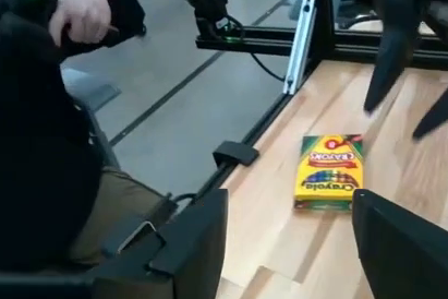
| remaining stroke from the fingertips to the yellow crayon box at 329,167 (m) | 0.264 |
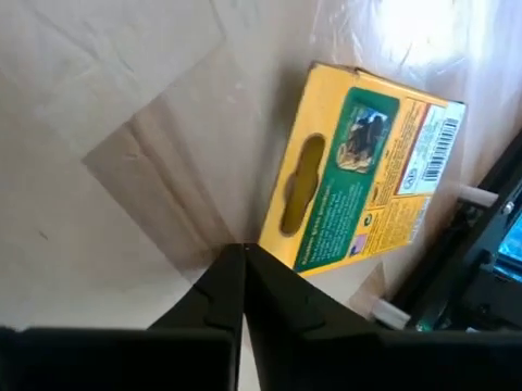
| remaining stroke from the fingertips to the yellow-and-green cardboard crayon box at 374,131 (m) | 0.023 |
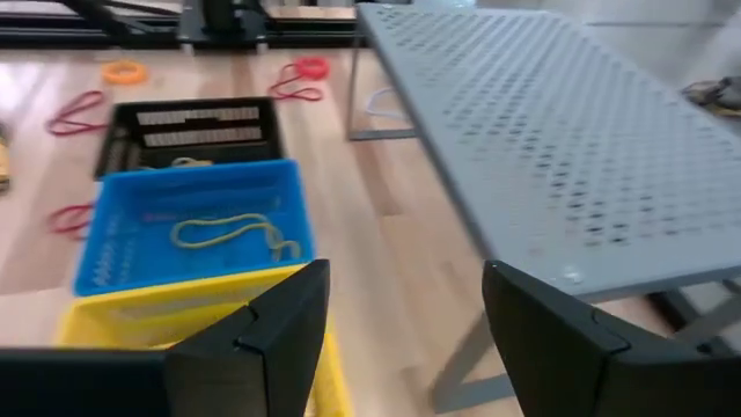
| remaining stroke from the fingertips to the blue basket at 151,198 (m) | 0.204 |
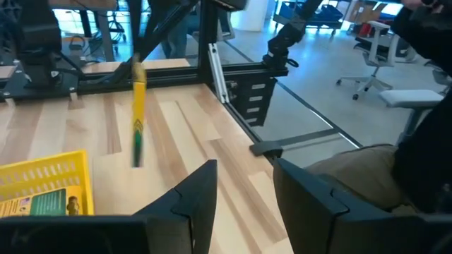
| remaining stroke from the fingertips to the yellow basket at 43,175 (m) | 0.149 |
